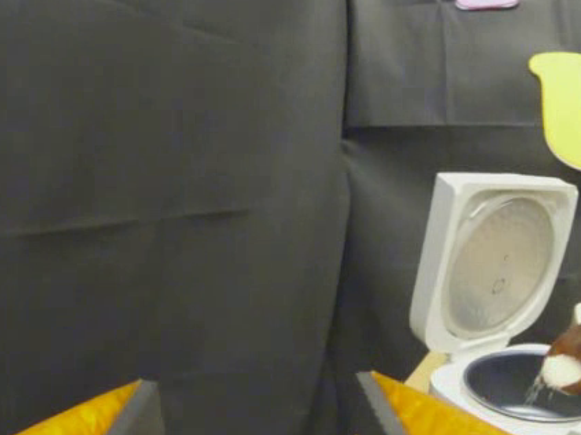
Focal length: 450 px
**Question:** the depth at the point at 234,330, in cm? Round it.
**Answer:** 99 centimeters

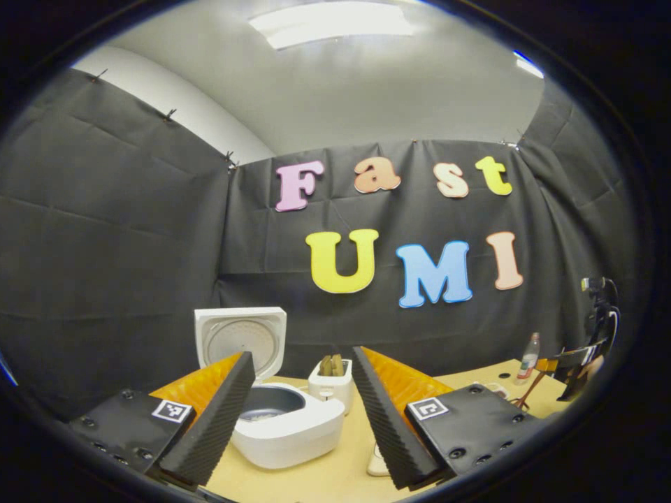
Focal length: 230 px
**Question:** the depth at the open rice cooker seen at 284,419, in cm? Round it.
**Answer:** 30 centimeters

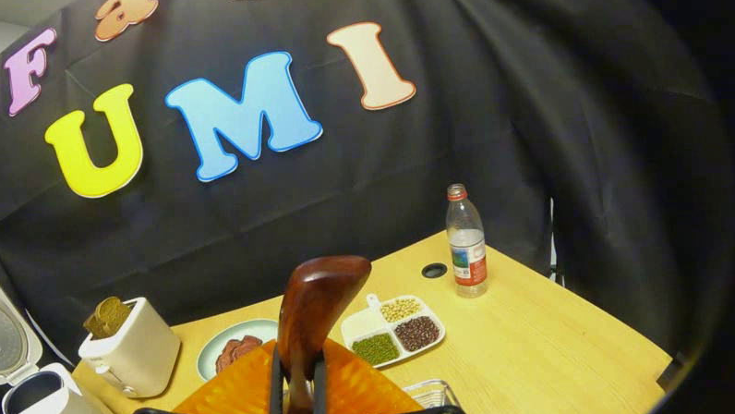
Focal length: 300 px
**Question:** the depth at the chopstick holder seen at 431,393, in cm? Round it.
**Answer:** 32 centimeters

